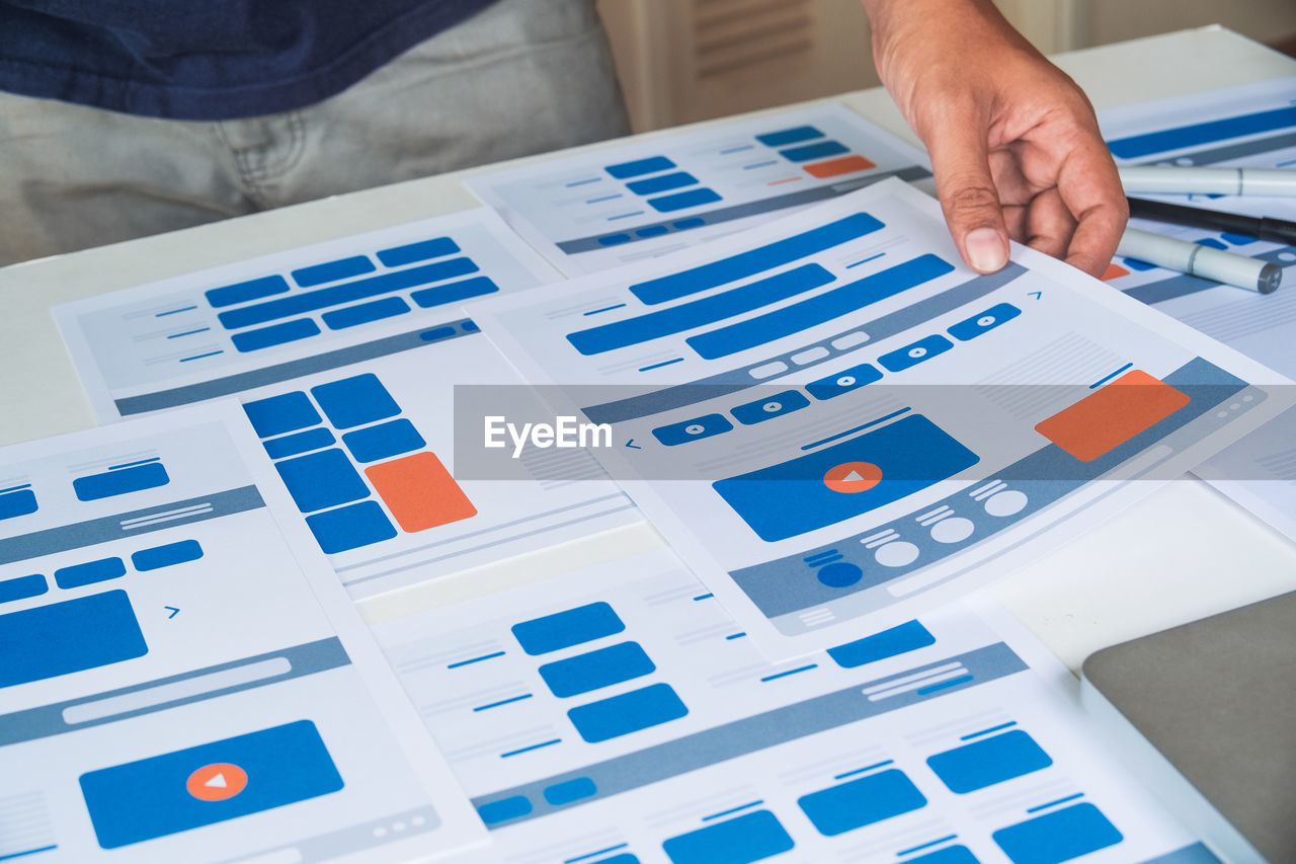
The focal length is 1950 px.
How far is the white sheet of paper at (752, 733) from me, looking through this camera (meters)? No need to be exact. Answer in JSON. -> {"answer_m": 0.64}
Compute the depth of the spot at pixel (340, 465) in camera coordinates. Give it in meters. No need to be exact. Answer in JSON. -> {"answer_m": 0.77}
How far into the scene is the spot at pixel (448, 559), counting from the camera (meters)? No need to be exact. Answer in JSON. -> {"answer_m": 0.71}
how far away is the spot at pixel (234, 326) from the camera in this shot
Give it in meters. No need to be exact. Answer in JSON. -> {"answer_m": 0.88}
